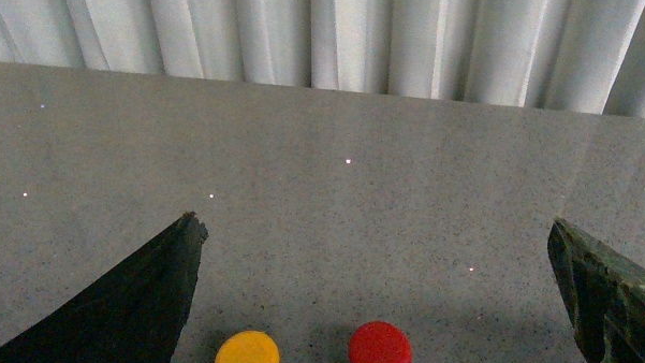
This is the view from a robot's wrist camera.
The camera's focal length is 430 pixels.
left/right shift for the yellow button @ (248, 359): 57 millimetres left.
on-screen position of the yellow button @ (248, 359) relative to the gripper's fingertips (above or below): Below.
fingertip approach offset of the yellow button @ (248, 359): 72 millimetres.
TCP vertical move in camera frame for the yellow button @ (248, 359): Down.
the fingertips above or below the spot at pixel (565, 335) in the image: Above.
